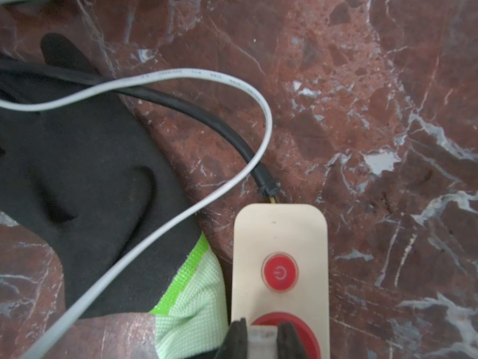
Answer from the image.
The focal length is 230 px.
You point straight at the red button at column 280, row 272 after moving 1 cm to the right and 1 cm up.
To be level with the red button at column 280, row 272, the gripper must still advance 2 cm.
